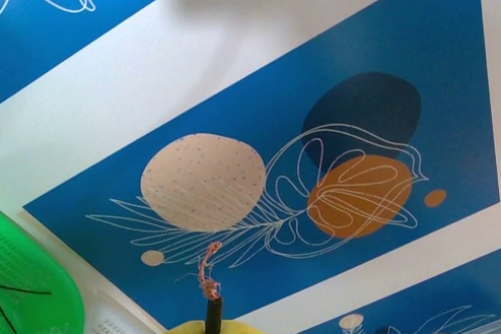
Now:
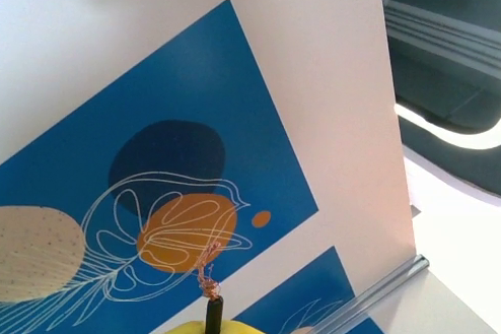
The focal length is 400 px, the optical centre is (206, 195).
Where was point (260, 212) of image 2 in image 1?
[436, 190]
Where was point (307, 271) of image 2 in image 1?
[466, 270]
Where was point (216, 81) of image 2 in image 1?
[434, 37]
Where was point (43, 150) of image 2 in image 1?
[256, 85]
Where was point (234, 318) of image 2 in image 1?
[375, 302]
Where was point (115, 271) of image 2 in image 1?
[281, 221]
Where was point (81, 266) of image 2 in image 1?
[254, 209]
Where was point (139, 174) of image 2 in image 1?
[332, 124]
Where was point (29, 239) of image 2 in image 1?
[220, 170]
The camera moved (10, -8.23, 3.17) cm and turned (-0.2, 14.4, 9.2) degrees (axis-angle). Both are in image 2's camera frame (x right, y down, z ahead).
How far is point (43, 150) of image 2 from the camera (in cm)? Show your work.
Same point in image 1: (256, 85)
Lens distortion: small
Corrected for the turn = (256, 85) rotated by (0.2, -14.4, -9.2) degrees = (137, 84)
Disparity in x = 137 - 43 = 94 px
Pixels from centre = 137 - 206 = -69 px
Depth = (focal length × move right - pixels from centre × move ahead) / disparity = (400 × 10 - (-69) × 3.17) / 94 = (4000 - (-218.73)) / 94 = 4218.73 / 94 = 44.9 cm
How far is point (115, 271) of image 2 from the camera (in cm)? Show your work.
Same point in image 1: (281, 221)
Lens distortion: small
Corrected for the turn = (281, 221) rotated by (0.2, -14.4, -9.2) degrees = (183, 215)
Disparity in x = 183 - 115 = 68 px
Pixels from centre = 183 - 206 = -23 px
Depth = (focal length × move right - pixels from centre × move ahead) / disparity = (400 × 10 - (-23) × 3.17) / 68 = (4000 - (-72.91)) / 68 = 4072.91 / 68 = 59.9 cm
